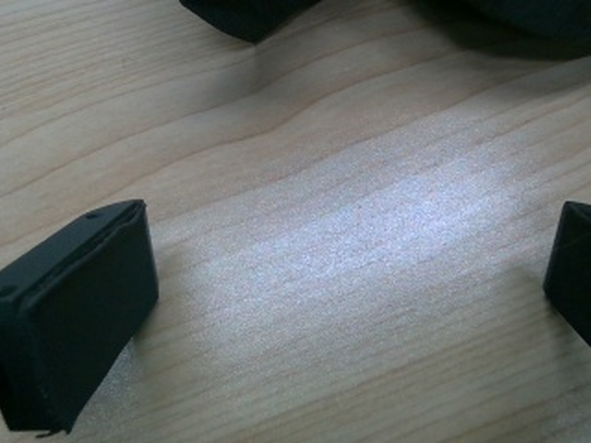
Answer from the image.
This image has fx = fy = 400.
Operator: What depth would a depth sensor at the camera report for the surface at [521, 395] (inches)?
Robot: 3.3in from the camera.
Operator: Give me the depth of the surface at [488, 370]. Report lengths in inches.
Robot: I'd say 3.4in.
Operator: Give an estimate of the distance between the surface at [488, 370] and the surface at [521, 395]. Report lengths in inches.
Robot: I get 0.3in.
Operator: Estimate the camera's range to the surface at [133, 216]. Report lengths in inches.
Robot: Close to 3.1in.
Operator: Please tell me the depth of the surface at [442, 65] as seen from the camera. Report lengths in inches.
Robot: Estimated at 4.8in.
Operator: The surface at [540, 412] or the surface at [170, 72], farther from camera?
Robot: The surface at [170, 72] is the farther one.
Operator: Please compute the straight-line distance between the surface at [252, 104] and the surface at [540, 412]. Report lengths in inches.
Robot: Estimated: 4.2in.
